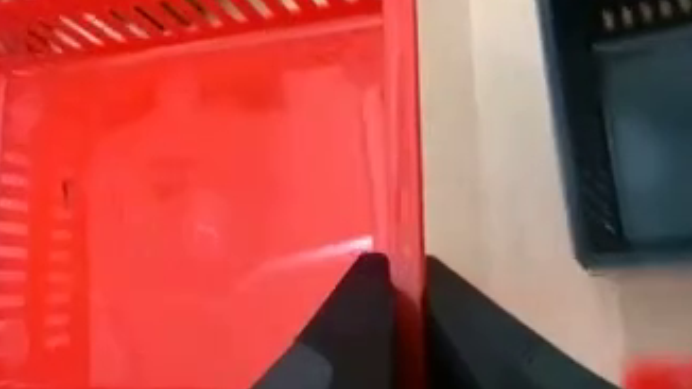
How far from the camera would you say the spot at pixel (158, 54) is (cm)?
18.3 centimeters.

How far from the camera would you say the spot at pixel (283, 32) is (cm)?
17.0 centimeters.

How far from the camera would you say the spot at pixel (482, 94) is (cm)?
29.0 centimeters.

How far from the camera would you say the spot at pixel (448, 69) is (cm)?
29.9 centimeters.

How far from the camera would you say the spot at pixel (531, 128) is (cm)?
27.7 centimeters.

